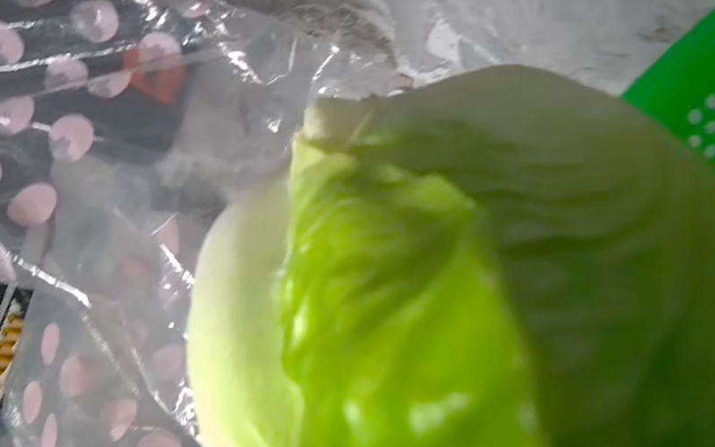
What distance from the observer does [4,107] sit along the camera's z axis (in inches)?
15.58

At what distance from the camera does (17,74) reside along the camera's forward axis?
0.397 meters

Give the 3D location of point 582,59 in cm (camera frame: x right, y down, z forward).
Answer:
(12.7, -8.5, 33.6)

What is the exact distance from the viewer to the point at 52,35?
1.317 ft

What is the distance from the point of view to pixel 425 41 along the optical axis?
1.326ft

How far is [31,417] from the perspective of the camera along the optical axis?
406 mm

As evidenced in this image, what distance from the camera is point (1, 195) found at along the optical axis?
39.7 centimetres

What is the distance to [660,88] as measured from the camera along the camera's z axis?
212 mm

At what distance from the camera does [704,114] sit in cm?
21.8

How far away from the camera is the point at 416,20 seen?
413 mm

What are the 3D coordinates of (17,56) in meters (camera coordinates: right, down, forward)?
(-0.215, -0.098, 0.397)
